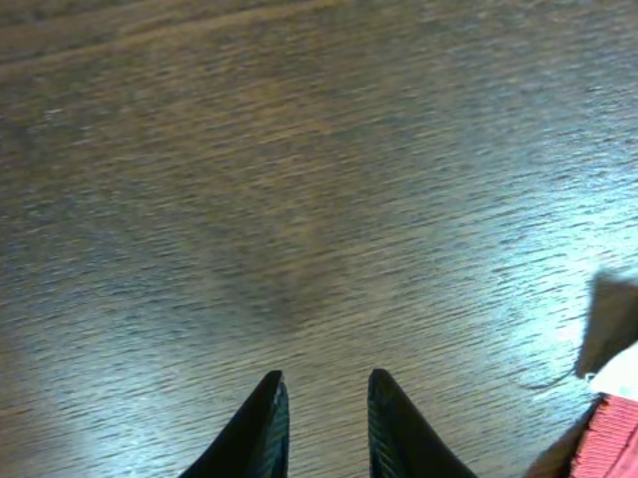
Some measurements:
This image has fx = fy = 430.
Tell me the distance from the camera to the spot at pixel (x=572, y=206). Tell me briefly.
Its depth is about 10.5 cm.
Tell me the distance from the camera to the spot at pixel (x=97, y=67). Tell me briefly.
Its depth is about 8.7 cm.
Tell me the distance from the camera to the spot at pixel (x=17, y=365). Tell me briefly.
Its depth is about 10.9 cm.
